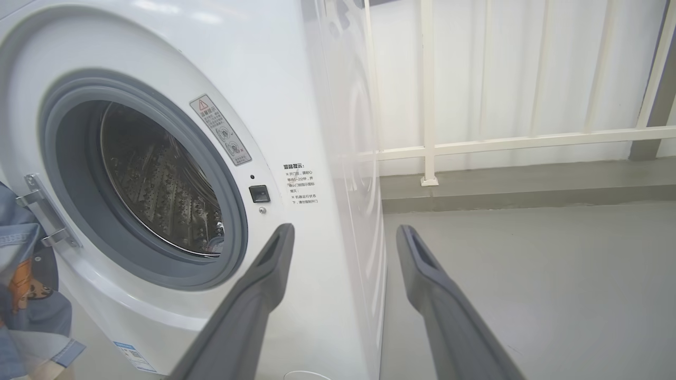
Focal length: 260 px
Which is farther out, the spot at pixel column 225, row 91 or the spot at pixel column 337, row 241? the spot at pixel column 337, row 241
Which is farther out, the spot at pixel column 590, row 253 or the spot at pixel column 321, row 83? the spot at pixel column 590, row 253
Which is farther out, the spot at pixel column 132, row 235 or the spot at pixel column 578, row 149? the spot at pixel column 578, row 149
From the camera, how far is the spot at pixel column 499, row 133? 98.1 cm
